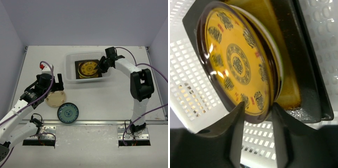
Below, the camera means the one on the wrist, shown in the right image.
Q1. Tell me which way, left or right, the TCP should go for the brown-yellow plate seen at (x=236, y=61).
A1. left

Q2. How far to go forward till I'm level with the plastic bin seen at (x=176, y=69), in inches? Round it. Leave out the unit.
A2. 5

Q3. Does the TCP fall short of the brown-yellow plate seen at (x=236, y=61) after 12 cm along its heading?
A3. No

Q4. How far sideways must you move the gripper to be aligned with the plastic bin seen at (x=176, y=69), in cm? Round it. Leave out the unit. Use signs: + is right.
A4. -17

